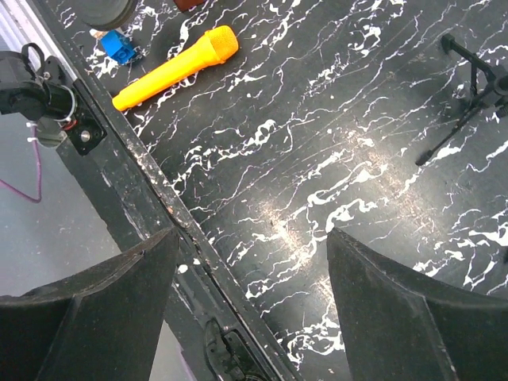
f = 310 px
[request] If a vertical line through the gripper splits the frame and I delete the piece lacking the microphone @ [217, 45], is it the right or left piece that gets deleted?
[reply] right
[request] Dragging the tripod stand @ [494, 94] to the left in the image: away from the centre or toward the centre?
[reply] toward the centre
